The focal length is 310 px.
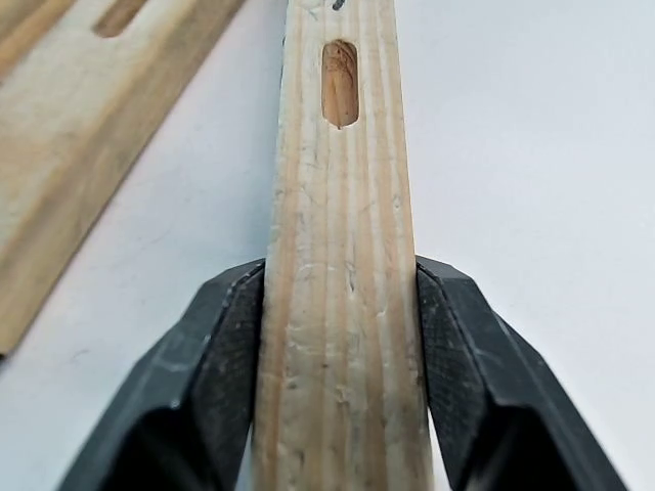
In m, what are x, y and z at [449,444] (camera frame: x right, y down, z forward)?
(0.024, 0.037, 0.062)

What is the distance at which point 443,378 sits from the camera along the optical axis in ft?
0.214

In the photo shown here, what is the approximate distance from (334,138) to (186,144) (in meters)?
0.061

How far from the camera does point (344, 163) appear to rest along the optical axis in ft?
0.313

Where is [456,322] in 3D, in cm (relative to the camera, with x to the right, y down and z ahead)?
(2.5, 1.2, 6.1)

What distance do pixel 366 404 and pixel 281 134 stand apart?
0.269ft

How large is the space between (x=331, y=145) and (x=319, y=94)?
2.2 cm

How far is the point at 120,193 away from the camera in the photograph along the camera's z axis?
0.113m

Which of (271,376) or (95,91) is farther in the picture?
(95,91)

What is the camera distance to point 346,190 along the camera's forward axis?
0.092 meters

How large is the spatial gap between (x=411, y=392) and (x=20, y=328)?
0.117m

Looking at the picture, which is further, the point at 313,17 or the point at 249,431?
the point at 313,17

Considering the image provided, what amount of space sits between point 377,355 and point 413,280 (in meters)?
0.022

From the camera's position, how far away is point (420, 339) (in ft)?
0.255

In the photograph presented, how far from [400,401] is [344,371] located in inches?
0.58

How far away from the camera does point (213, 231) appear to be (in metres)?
0.110

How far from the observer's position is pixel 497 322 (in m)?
0.061

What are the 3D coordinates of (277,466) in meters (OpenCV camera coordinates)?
(-0.012, 0.046, 0.068)

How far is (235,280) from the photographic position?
0.073 meters

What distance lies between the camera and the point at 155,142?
12.0 centimetres
